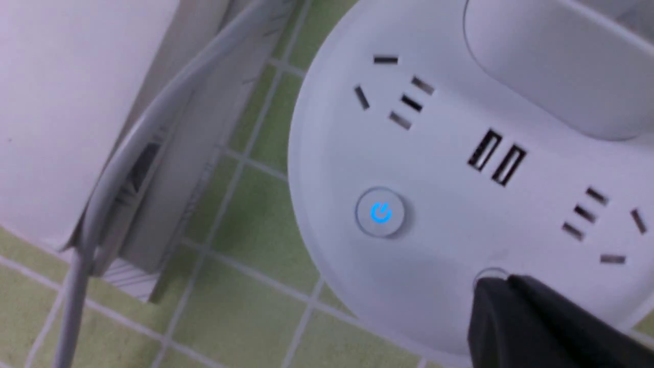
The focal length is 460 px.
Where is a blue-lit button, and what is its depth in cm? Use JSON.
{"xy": [380, 206], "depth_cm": 14.7}
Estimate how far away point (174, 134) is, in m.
0.175
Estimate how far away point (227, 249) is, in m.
0.185
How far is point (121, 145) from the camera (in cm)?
14.6
